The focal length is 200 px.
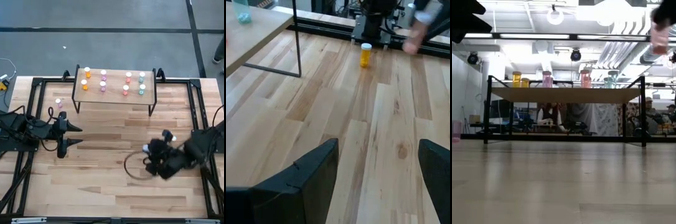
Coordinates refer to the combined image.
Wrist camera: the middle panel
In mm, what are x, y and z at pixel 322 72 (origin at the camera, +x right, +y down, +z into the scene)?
(-39, -101, 527)

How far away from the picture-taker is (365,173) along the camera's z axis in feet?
1.086

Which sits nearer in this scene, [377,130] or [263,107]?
[377,130]

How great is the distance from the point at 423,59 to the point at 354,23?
299 mm

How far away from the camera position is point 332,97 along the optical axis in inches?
18.17

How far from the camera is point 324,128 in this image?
39.7 centimetres

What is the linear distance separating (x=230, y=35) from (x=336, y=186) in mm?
283

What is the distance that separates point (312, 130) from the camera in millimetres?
393

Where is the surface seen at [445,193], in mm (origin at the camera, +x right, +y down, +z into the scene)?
(43, 33, 75)

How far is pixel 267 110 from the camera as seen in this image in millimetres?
427

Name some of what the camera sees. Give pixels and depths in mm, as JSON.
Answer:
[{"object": "orange bottle", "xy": [365, 55], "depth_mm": 532}]

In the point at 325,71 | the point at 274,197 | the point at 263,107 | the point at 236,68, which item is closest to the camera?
the point at 274,197

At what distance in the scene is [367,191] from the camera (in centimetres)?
30.9

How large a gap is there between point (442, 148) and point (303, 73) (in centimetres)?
47.1

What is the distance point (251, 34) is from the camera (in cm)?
34.0

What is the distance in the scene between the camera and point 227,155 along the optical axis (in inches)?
13.83

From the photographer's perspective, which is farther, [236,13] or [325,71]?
[325,71]

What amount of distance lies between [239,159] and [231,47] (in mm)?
174
